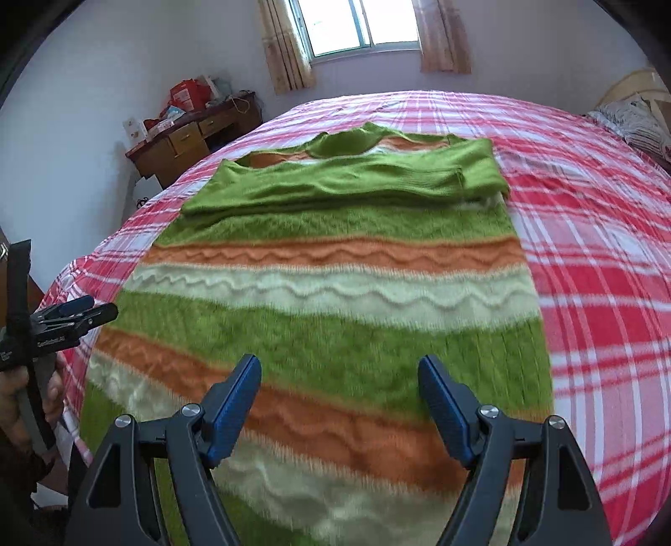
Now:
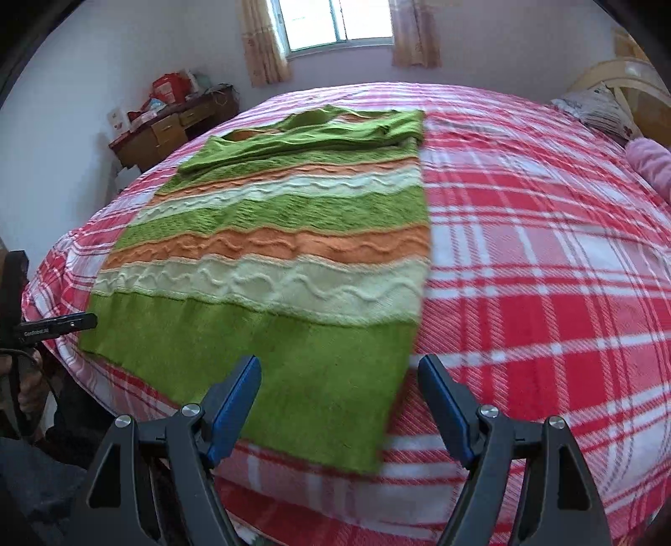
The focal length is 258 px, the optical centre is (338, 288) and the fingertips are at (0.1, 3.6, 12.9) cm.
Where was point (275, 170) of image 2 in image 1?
[309, 242]
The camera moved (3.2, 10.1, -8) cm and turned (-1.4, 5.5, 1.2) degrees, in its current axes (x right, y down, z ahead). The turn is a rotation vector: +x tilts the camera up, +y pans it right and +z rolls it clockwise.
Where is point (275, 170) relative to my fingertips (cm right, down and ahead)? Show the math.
In image 1: (309, 242)
Lens distortion: too large to triangulate
Depth by eye: about 28.2 cm
Right of the camera: about -7.6 cm
Down from the camera: about -14.3 cm
From the fingertips = (right, down, depth) - fingertips = (-7.6, -14.3, 28.2) - (0.1, 3.6, 12.9) = (-7.7, -17.9, 15.3) cm
If I closed now, would that point be between the fingertips? no
